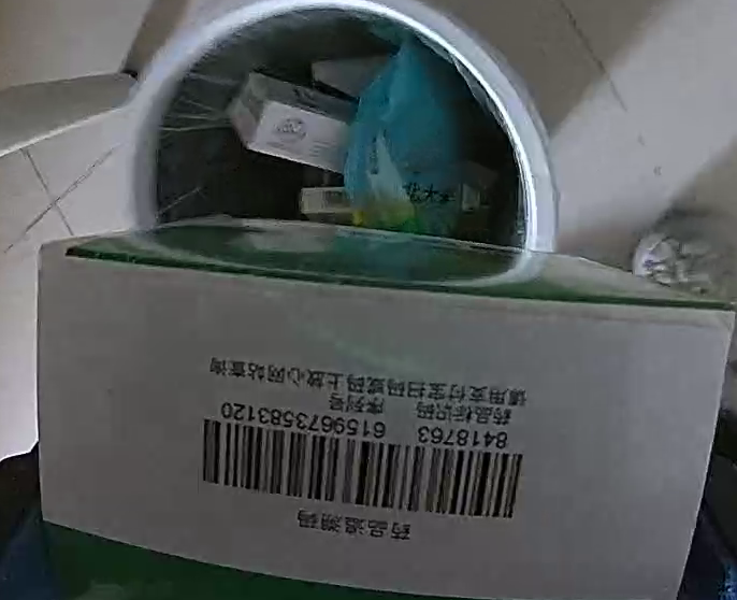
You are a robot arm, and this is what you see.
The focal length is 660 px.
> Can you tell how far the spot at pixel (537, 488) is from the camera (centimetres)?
7.4 cm
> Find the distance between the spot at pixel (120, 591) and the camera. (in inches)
3.2 in
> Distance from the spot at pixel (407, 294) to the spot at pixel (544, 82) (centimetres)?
50.8 cm
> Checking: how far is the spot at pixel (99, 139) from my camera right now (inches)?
26.7 in
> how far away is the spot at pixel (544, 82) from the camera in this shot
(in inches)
20.7 in
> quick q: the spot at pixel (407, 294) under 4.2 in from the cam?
yes
